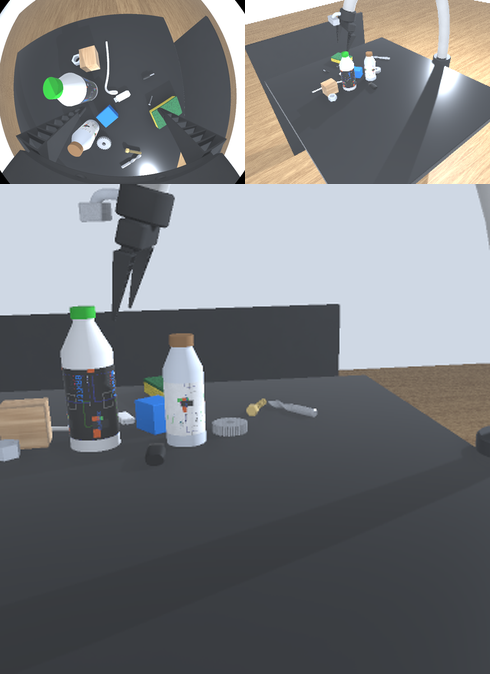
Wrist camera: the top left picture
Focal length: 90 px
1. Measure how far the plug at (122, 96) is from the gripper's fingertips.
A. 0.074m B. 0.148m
B.
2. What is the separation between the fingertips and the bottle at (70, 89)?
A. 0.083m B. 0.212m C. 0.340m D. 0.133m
A.
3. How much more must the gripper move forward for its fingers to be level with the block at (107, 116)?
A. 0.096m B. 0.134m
A.
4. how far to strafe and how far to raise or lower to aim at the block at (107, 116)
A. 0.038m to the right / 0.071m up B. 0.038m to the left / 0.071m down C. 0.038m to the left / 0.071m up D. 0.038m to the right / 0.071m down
B.
